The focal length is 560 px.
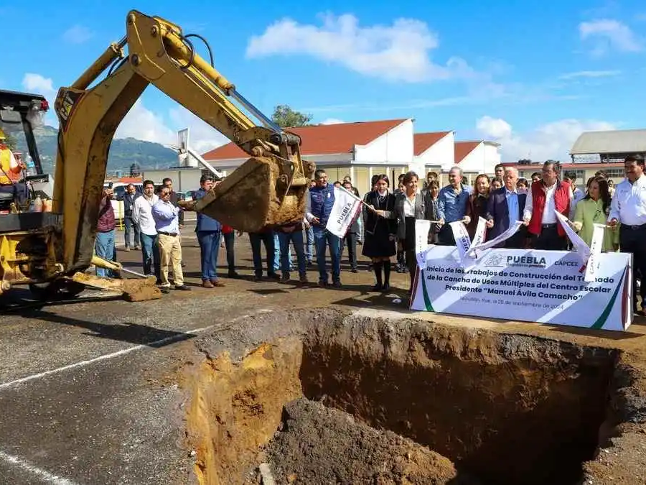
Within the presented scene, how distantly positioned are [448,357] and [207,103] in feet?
12.0

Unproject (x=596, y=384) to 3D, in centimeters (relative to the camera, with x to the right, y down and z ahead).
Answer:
(263, 136, 537)

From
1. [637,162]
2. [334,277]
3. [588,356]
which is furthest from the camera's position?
[334,277]

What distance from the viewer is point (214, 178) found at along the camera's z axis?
1079 centimetres

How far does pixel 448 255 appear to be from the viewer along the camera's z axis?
23.7ft

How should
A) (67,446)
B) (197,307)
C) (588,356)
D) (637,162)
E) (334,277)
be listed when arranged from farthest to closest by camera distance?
1. (334,277)
2. (197,307)
3. (637,162)
4. (588,356)
5. (67,446)

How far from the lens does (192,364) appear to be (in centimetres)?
554

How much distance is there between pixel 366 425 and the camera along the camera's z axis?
6.49 m

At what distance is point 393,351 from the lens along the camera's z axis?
6.45 metres

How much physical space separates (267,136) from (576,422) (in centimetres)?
398

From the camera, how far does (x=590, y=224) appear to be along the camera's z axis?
23.7ft

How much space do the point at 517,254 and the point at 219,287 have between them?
194 inches

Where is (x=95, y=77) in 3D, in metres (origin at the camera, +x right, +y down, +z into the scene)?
(-2.67, -1.93, 6.62)

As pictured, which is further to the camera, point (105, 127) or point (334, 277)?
point (334, 277)

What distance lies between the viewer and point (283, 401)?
654 centimetres

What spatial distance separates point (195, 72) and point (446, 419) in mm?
4438

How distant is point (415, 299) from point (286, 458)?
2.59 meters

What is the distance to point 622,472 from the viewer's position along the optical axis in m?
3.33

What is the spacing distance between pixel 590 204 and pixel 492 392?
3.04m

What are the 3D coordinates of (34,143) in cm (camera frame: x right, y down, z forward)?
(-411, -141, 808)

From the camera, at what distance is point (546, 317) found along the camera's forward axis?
648cm

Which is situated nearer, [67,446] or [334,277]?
[67,446]
